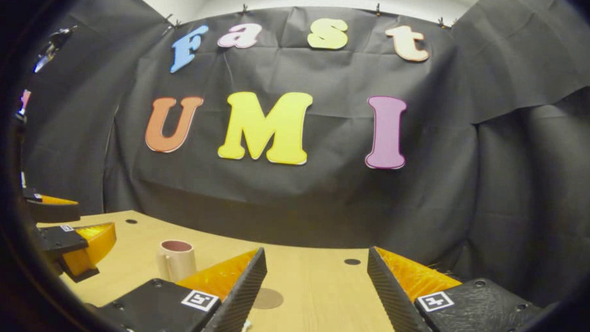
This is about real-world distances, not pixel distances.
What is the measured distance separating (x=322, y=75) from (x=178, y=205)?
89.3 centimetres

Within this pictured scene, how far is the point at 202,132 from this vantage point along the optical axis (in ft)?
2.743

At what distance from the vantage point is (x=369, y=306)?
330mm

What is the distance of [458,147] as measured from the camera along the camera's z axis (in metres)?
0.639

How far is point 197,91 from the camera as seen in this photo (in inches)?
34.42

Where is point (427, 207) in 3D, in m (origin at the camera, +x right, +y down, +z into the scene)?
(0.495, 0.186, 0.660)

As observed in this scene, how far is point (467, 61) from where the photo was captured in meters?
0.612

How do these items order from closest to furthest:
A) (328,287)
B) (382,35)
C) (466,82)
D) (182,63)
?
(328,287) → (466,82) → (382,35) → (182,63)

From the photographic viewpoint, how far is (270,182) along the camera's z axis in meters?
0.764

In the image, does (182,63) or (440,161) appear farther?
(182,63)

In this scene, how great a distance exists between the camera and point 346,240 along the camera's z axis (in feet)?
2.404

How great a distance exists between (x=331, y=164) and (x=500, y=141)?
675 mm

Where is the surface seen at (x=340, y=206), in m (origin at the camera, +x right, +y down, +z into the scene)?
(0.163, 0.167, 0.730)

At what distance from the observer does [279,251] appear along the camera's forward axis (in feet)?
2.253

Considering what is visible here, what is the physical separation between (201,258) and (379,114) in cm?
79.3

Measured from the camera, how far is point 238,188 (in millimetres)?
778

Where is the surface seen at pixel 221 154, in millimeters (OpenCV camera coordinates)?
(-300, -51, 811)

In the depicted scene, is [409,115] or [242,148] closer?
[409,115]

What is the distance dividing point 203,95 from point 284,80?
15.64 inches

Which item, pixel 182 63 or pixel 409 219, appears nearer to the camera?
pixel 409 219

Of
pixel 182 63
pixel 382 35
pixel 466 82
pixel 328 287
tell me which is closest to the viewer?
pixel 328 287

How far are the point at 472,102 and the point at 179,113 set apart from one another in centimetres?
134.9

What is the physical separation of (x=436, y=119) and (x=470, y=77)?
34.7 centimetres
